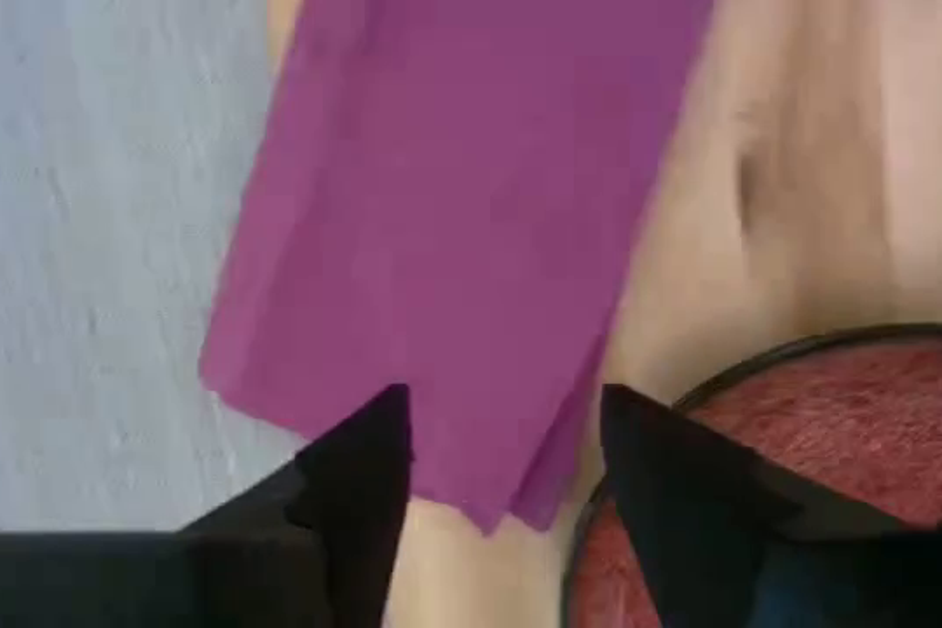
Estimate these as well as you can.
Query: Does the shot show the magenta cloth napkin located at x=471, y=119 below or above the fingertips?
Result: Above.
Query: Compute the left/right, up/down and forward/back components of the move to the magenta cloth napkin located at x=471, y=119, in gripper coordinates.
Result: Left: 0.6 cm, up: 5.1 cm, forward: 10.6 cm.
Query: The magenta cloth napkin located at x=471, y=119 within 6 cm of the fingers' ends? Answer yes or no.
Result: No.
